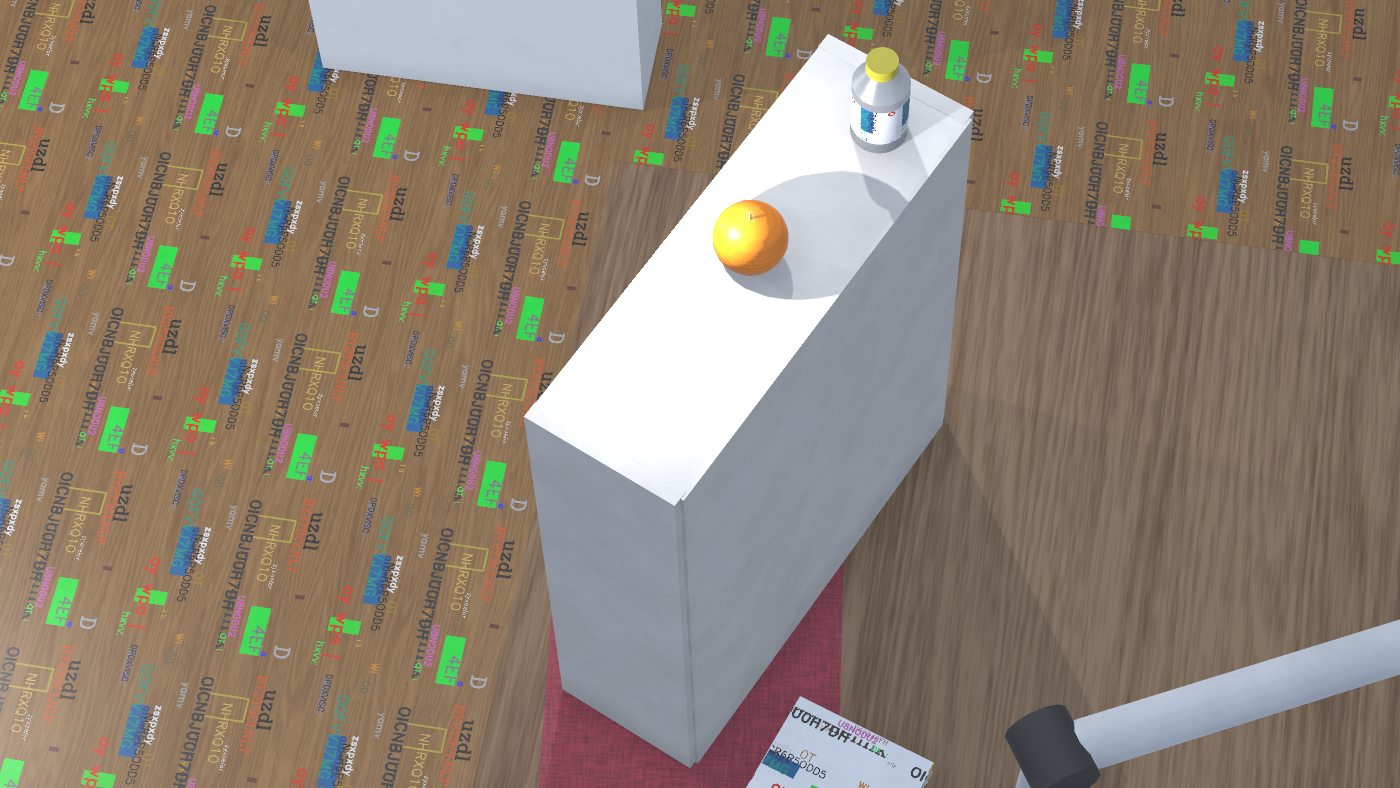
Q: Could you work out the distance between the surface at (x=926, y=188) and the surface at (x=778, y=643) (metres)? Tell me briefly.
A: Around 0.61 meters, point to point.
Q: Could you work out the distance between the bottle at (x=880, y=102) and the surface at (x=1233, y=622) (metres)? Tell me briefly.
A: Around 0.81 meters, point to point.
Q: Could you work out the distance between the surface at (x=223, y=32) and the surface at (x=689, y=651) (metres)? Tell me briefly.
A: Around 1.99 meters, point to point.
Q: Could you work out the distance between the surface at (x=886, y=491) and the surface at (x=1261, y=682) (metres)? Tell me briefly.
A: Around 0.71 meters, point to point.
